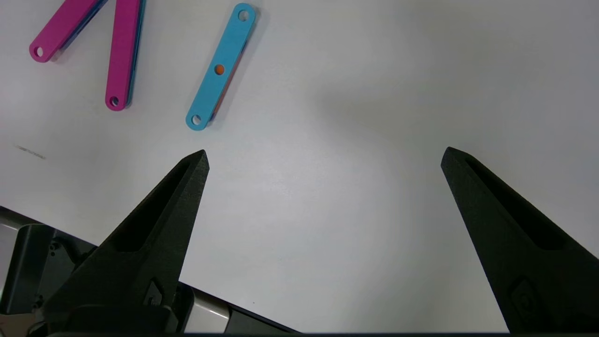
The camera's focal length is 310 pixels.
Quick check: how far is the blue strip seen at (220, 67) from the surface at (238, 137)?

7 centimetres

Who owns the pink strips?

The photo can't show who owns them.

What distance is there between the surface at (235, 210) and the surface at (394, 30)?

22 centimetres

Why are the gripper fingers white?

They aren't; they're black

Give me the range from the camera to the blue strip seen at (220, 67).

27 centimetres

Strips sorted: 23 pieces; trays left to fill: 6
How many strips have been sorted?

23 pieces have been sorted.

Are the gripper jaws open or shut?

Open, with a wide gap

